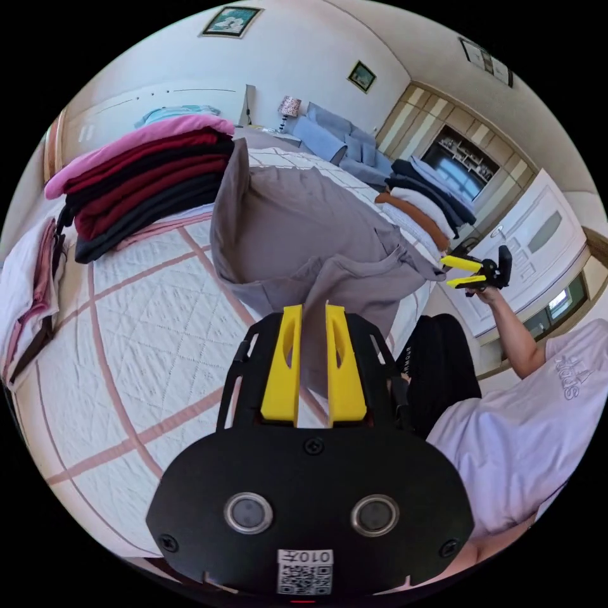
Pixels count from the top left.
Comparing the surface at (x=293, y=392) with the surface at (x=213, y=408), the nearer to the camera is the surface at (x=293, y=392).
Taking depth into account, the surface at (x=202, y=266) and the surface at (x=198, y=301) are 6 centimetres apart.
Measured from the camera, the surface at (x=198, y=301) is 21 centimetres away.
